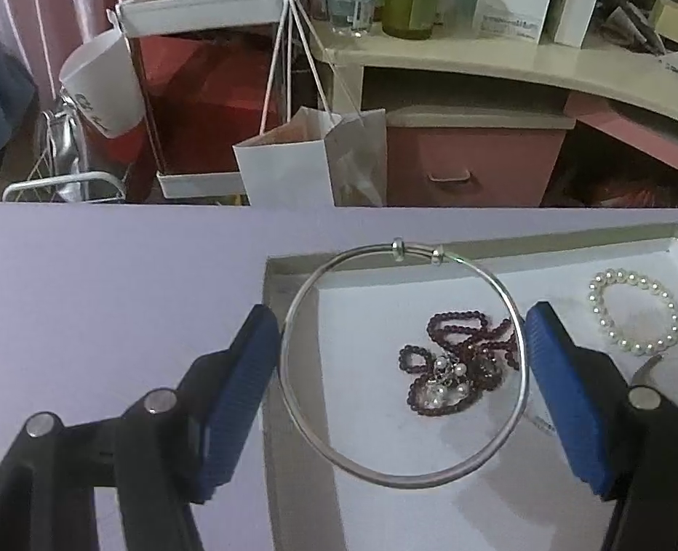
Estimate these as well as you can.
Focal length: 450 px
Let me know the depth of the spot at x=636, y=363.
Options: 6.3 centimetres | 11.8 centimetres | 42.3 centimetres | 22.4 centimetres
22.4 centimetres
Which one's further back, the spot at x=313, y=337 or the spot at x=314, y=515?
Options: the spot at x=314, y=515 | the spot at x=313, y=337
the spot at x=313, y=337
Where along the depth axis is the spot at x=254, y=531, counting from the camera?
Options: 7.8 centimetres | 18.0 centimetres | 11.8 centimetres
18.0 centimetres
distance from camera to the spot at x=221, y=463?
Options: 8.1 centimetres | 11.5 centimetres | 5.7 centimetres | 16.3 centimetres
8.1 centimetres
